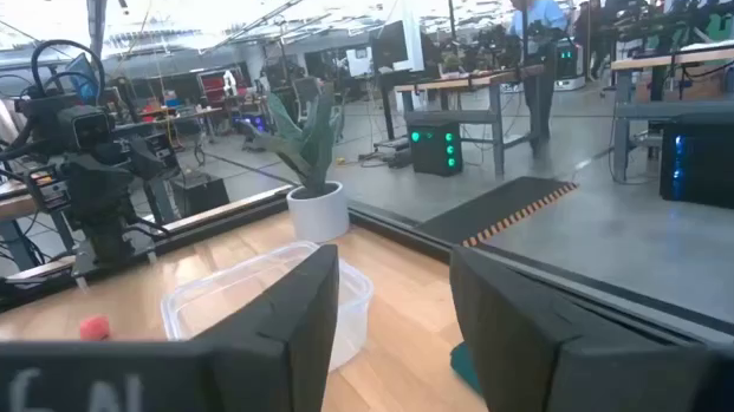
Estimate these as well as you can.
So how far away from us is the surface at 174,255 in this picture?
around 0.67 m
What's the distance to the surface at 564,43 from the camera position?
around 3.97 m
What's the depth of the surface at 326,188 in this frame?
around 0.63 m
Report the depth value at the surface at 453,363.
around 0.32 m
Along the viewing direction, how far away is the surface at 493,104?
around 3.25 m
